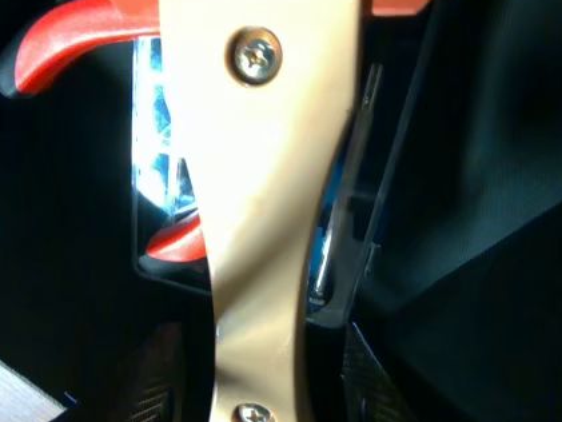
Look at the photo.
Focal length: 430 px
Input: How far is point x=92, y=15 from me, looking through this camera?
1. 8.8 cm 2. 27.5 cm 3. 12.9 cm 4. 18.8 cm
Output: 1
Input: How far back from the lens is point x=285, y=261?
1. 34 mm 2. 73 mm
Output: 2
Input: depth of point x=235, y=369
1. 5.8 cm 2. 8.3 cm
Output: 2
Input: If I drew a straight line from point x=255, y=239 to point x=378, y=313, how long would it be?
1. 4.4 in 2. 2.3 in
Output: 1
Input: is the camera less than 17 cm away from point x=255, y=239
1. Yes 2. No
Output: 1
